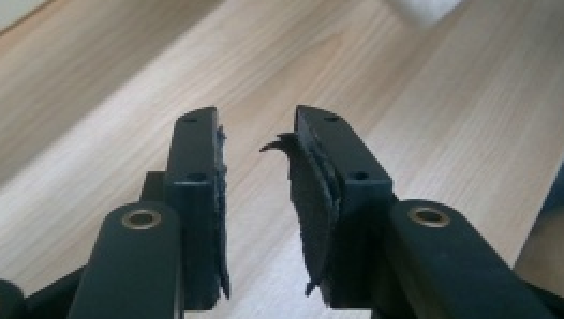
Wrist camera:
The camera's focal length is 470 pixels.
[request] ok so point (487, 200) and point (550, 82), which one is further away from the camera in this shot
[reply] point (550, 82)
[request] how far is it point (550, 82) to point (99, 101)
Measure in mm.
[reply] around 228 mm
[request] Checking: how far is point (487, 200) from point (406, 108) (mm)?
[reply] around 53 mm
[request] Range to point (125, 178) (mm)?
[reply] around 159 mm
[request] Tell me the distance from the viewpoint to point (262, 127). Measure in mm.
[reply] around 187 mm
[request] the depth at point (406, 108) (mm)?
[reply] around 218 mm
